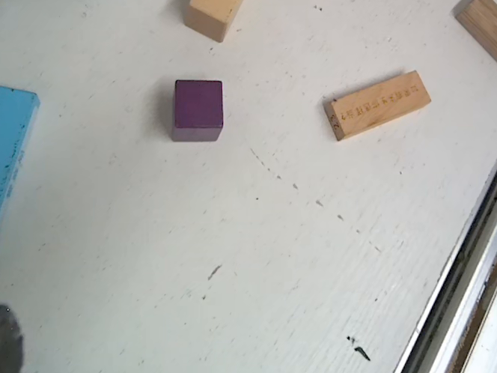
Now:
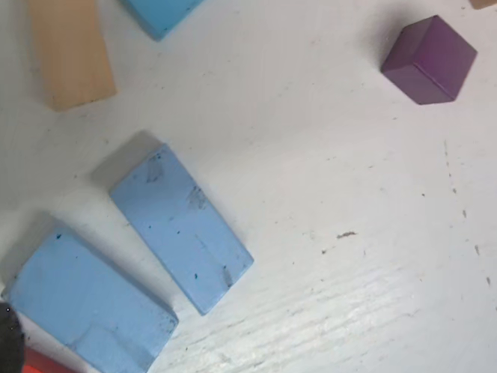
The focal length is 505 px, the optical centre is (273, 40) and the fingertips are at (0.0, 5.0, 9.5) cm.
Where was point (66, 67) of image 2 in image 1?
out of view
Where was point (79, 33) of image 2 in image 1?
out of view
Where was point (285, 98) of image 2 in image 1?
[111, 216]
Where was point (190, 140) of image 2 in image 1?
[54, 305]
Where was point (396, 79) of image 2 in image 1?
[186, 137]
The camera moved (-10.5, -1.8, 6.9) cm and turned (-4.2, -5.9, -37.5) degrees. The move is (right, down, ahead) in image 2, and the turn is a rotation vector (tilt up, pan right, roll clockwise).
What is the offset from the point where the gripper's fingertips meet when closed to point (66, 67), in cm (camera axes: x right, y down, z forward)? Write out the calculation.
Match in image 1: out of view, so can't triangulate
Depth ≈ 20.0 cm
Right of the camera = (x - centre x) * depth / focal length = (66 - 273) * 20.0 / 505 = -8.2 cm
Down from the camera = (y - centre y) * depth / focal length = (67 - 40) * 20.0 / 505 = 1.1 cm
Offset = (right, down, depth) - fingertips = (-8.2, 1.1, 20.0) - (0.0, 5.0, 9.5) = (-8.2, -3.9, 10.5) cm
Between the fingers? no
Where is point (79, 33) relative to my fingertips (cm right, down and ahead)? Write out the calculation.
Match in image 1: out of view, so can't triangulate
Depth ≈ 20.3 cm
Right of the camera = (x - centre x) * depth / focal length = (79 - 273) * 20.3 / 505 = -7.8 cm
Down from the camera = (y - centre y) * depth / focal length = (33 - 40) * 20.3 / 505 = -0.3 cm
Offset = (right, down, depth) - fingertips = (-7.8, -0.3, 20.3) - (0.0, 5.0, 9.5) = (-7.8, -5.3, 10.8) cm
Between the fingers? no
